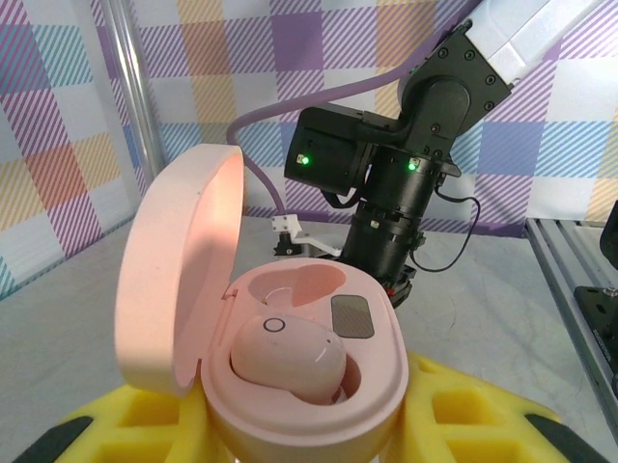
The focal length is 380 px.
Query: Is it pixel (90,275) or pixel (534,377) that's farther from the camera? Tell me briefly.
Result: Probably pixel (90,275).
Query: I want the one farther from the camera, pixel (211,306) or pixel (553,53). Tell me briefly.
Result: Pixel (553,53) is the farther one.
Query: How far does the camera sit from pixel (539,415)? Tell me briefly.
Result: It's roughly 2.4 inches from the lens.
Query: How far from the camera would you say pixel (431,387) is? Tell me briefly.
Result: It's 2.6 inches away.
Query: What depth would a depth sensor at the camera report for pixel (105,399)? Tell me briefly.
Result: The camera is 2.6 inches from pixel (105,399).
